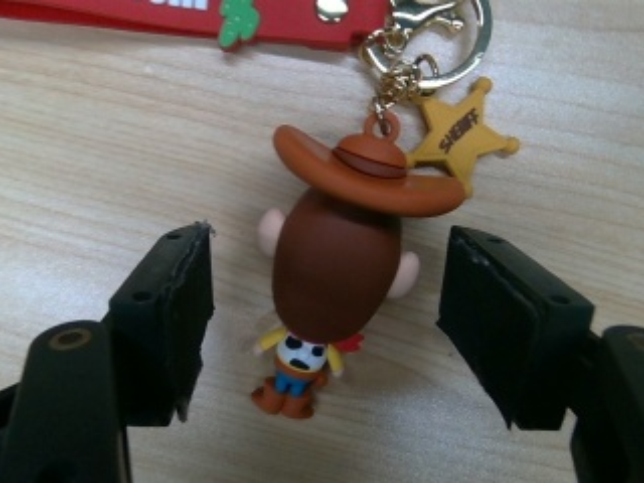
The depth of point (188, 200) exceeds that of the cowboy figure keychain near (337, 276) by 2.0 cm.
As far as I can tell, the yellow sheriff star near (461, 131) is 11.0 cm from the camera.
The distance from the camera to point (266, 429) is 11.6 cm.
Subtracting the depth of point (182, 365) from that of point (405, 45) gives 3.5 cm.
Measured from the camera, point (636, 71) is 11.4 cm away.
